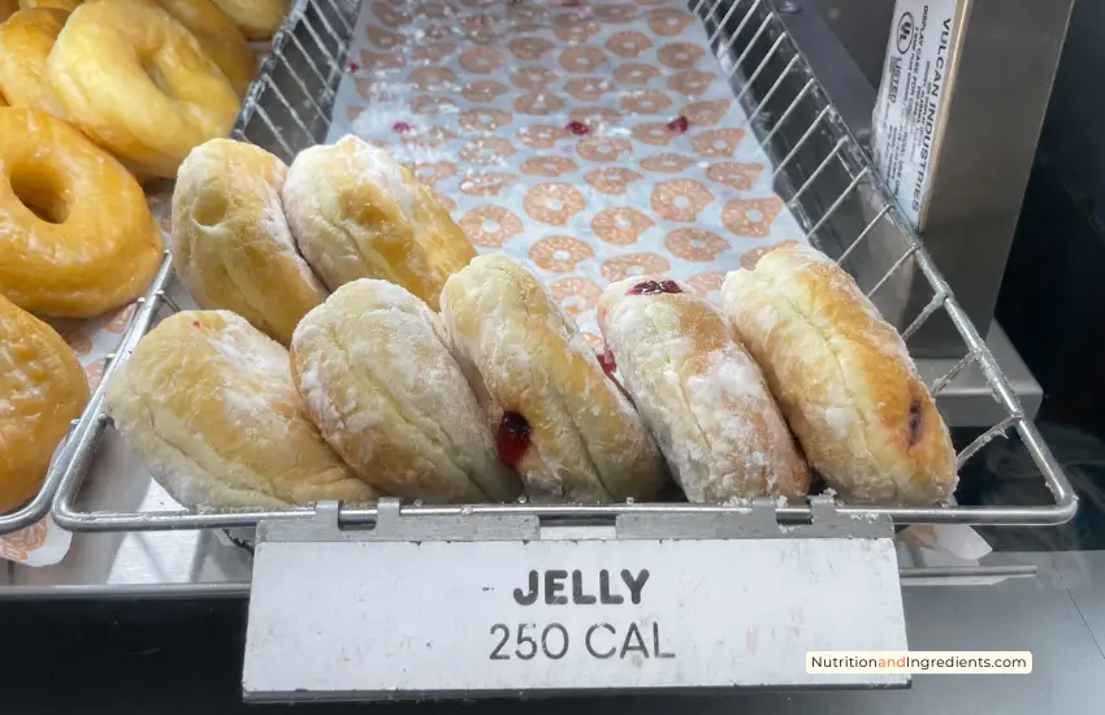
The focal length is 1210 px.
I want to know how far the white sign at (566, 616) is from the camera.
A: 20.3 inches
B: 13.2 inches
B
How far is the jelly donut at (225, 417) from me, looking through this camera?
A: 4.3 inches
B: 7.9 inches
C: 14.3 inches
C
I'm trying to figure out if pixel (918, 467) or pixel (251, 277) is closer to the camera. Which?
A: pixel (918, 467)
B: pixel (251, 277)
A
